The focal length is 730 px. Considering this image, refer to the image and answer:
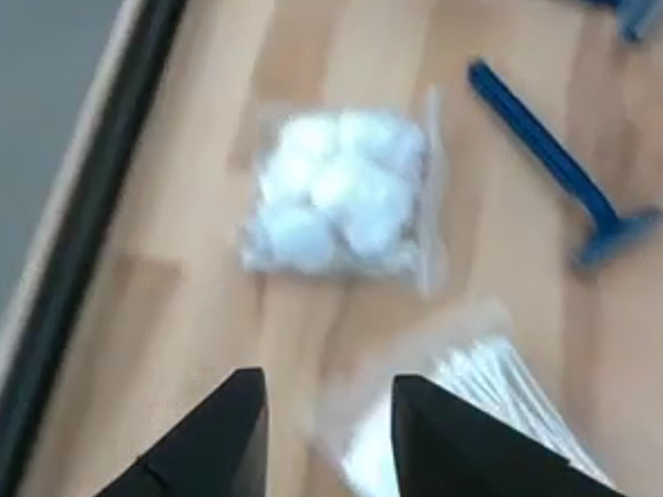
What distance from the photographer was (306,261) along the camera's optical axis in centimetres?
33.3

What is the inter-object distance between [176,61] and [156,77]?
15 mm

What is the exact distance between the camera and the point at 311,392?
324 mm

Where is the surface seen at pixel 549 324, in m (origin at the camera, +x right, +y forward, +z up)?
(0.091, 0.316, -0.033)

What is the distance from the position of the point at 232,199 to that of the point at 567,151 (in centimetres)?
16.0

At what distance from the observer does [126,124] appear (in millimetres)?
387

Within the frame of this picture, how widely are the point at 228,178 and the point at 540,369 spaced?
0.579 ft

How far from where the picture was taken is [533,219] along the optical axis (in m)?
0.336

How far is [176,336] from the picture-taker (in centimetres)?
34.6

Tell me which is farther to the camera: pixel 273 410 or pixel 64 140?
pixel 64 140

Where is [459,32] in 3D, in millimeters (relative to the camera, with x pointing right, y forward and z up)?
(64, 381, 109)

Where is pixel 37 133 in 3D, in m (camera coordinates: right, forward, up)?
(-0.621, 1.490, 0.242)

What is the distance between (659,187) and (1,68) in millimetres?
1578

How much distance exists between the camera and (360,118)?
1.140 feet

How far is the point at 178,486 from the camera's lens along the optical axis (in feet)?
0.221

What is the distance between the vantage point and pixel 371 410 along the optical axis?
0.304 m

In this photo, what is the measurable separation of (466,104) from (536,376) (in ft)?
0.447

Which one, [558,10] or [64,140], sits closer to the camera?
[558,10]

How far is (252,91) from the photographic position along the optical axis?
1.286 ft

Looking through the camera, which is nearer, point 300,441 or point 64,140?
point 300,441

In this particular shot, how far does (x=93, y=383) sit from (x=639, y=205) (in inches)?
10.37
